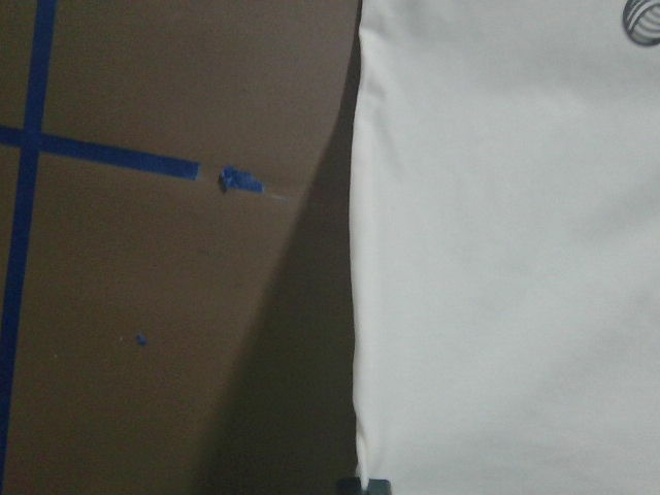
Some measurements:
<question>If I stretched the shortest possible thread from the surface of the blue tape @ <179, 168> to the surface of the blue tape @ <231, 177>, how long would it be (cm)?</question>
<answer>1 cm</answer>
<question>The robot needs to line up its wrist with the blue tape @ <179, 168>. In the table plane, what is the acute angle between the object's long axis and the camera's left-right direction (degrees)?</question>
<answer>11 degrees</answer>
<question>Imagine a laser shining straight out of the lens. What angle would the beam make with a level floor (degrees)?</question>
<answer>82 degrees</answer>
